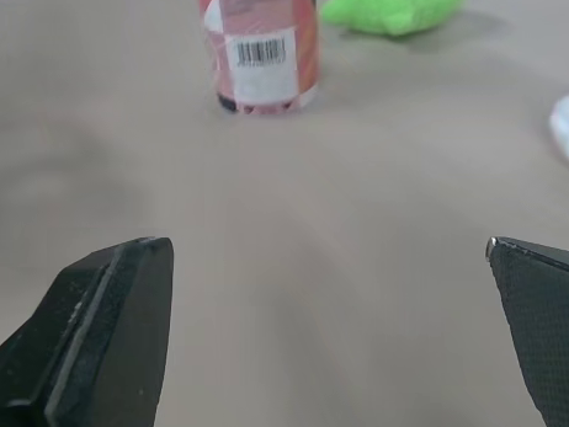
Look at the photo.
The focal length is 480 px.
measured depth of the spot at pixel [541, 165] (millimeters): 230
camera depth of the spot at pixel [125, 342] (millimeters): 68
the spot at pixel [90, 366] distance from viewpoint (millimeters): 59
estimated 3D distance, the spot at pixel [125, 342] to the spot at pixel [288, 47] (millimeters): 232
the spot at pixel [520, 123] camera depth (millimeters): 257
the spot at pixel [288, 47] depth (from camera) (millimeters): 270
